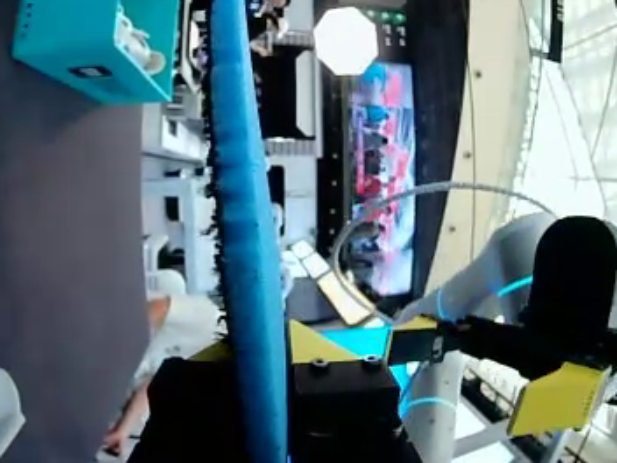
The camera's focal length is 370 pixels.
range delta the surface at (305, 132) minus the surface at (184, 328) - 5.00m
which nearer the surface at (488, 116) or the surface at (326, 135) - The surface at (488, 116)
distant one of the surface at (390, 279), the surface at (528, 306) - The surface at (390, 279)
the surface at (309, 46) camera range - 5.90m
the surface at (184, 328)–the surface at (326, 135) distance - 5.49m
